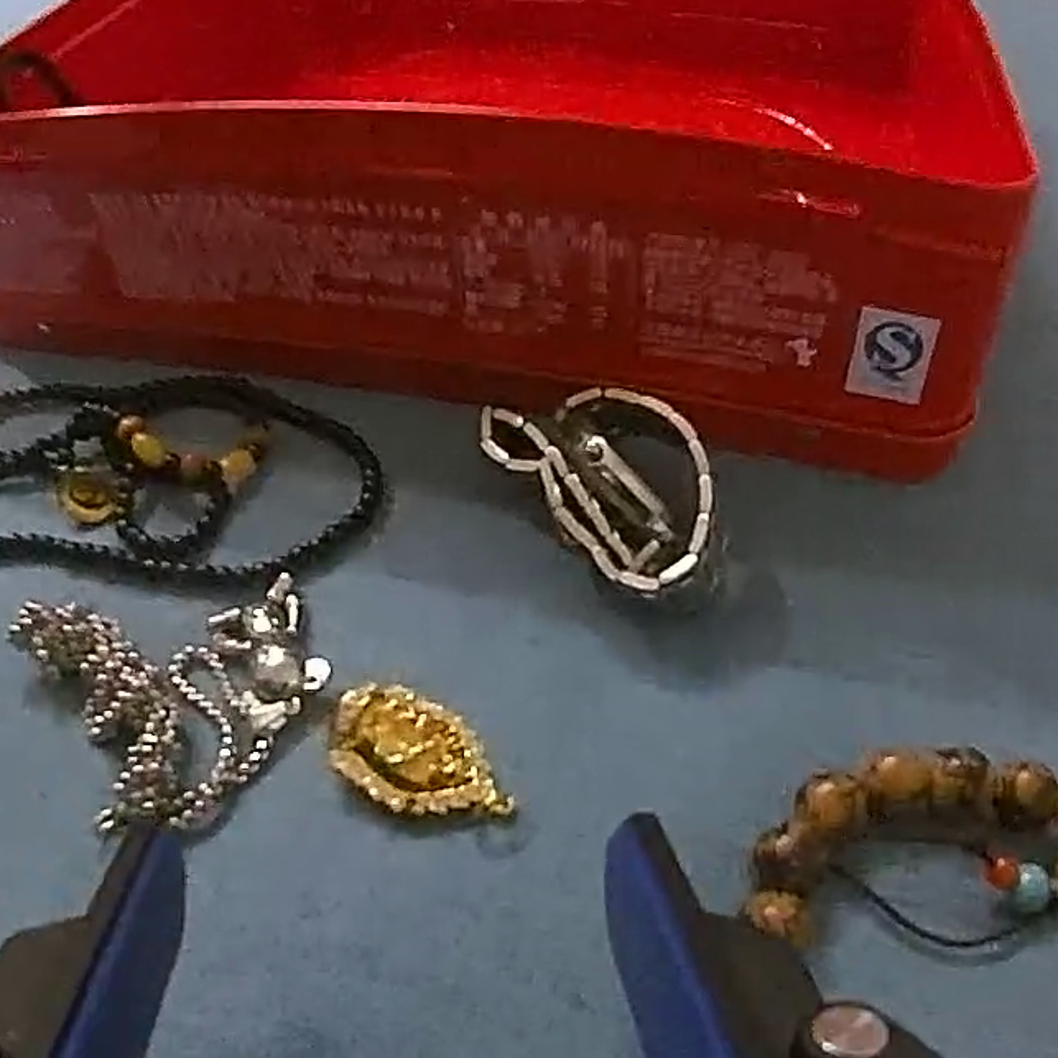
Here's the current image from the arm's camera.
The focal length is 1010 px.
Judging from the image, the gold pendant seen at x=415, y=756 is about 3 centimeters long.
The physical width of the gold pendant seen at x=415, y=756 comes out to 2 centimeters.
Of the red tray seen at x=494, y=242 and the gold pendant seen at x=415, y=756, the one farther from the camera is the red tray.
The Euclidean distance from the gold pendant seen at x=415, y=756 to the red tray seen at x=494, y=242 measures 9 centimeters.
